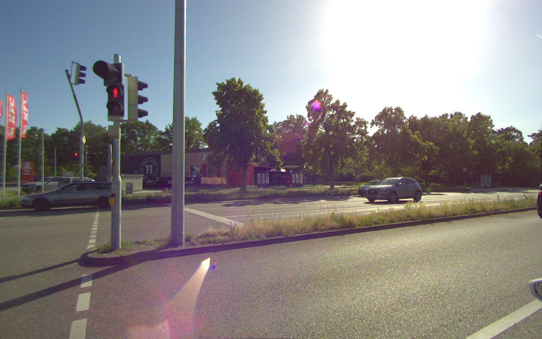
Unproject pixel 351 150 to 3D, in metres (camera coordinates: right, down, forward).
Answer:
(8.60, -2.26, 30.69)

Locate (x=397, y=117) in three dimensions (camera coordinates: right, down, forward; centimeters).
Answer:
(1803, -756, 4031)

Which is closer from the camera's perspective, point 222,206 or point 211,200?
point 222,206

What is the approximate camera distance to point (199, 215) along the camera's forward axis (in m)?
10.7

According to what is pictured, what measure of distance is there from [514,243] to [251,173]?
29.2 meters

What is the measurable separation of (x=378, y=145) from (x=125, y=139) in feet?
203

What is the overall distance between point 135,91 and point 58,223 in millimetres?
6041

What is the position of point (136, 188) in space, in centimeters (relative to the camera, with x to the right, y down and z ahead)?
(-801, 97, 1630)

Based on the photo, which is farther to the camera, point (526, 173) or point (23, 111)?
point (526, 173)

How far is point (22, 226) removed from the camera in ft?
26.9

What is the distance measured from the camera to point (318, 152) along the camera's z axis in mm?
32866

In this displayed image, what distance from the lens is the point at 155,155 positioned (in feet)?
147

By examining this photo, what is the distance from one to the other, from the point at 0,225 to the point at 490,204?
57.6ft

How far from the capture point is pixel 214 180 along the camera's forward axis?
3187cm

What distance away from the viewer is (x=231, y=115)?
27034 mm

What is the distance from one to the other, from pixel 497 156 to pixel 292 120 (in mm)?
39347

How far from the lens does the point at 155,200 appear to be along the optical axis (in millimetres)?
19138

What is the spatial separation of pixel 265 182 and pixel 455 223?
32.7m

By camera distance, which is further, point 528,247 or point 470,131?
point 470,131

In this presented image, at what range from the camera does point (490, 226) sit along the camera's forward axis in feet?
26.9

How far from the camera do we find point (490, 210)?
36.4ft

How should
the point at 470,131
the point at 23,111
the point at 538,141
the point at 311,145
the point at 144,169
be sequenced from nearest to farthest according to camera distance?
the point at 23,111 < the point at 311,145 < the point at 144,169 < the point at 470,131 < the point at 538,141

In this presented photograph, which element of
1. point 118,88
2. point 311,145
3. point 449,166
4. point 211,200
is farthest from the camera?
point 449,166
